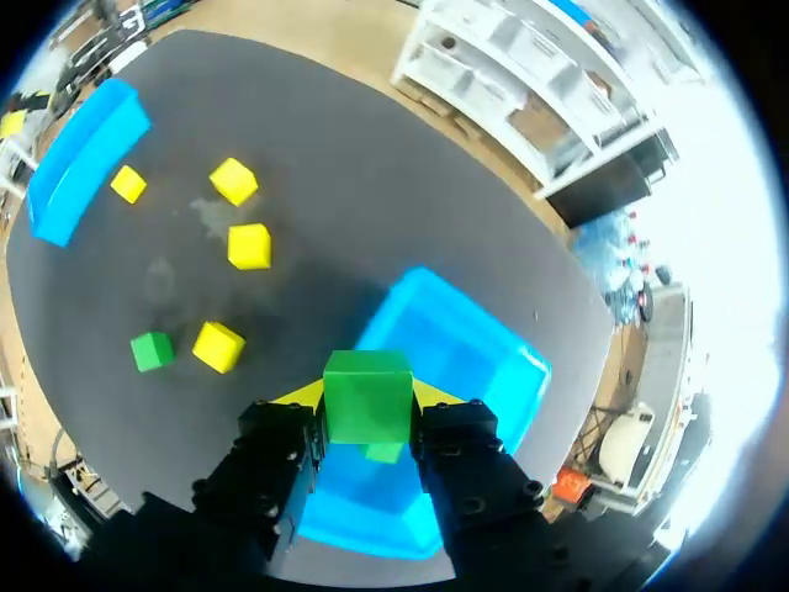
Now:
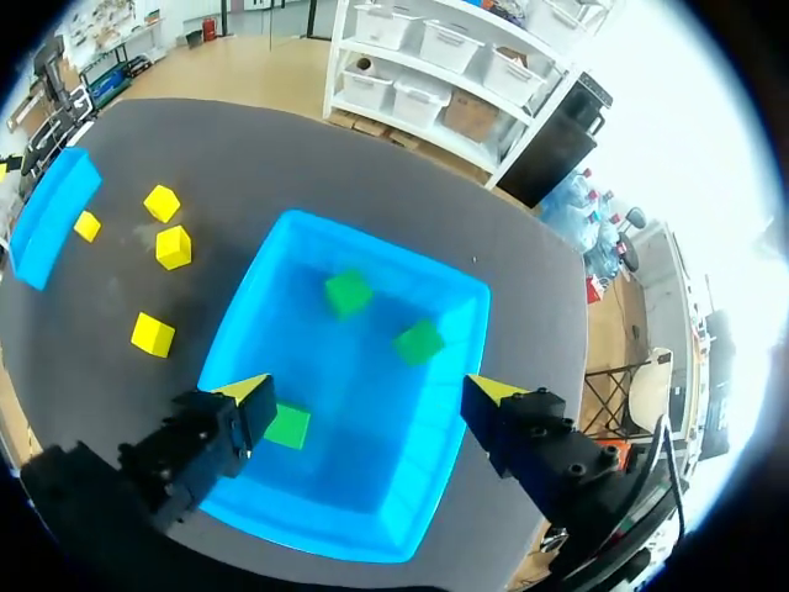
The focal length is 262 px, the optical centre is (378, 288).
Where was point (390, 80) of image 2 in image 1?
[470, 66]
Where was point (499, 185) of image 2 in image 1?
[549, 199]
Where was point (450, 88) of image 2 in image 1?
[528, 91]
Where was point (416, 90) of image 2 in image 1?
[494, 84]
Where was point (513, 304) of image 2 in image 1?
[551, 363]
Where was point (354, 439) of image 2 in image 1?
[405, 460]
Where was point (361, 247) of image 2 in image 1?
[473, 323]
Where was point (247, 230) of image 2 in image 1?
[338, 242]
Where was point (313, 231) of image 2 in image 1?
[434, 296]
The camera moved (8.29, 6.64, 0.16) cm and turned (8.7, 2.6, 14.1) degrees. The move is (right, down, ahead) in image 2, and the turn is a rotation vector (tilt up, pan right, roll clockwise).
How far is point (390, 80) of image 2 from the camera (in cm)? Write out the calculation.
Match in image 1: (470, 66)
Lens distortion: too large to triangulate
Depth by eye ≈ 103.9 cm
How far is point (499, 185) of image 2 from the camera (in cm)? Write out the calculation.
Match in image 1: (549, 199)
Lens distortion: too large to triangulate
Depth by eye ≈ 140.4 cm
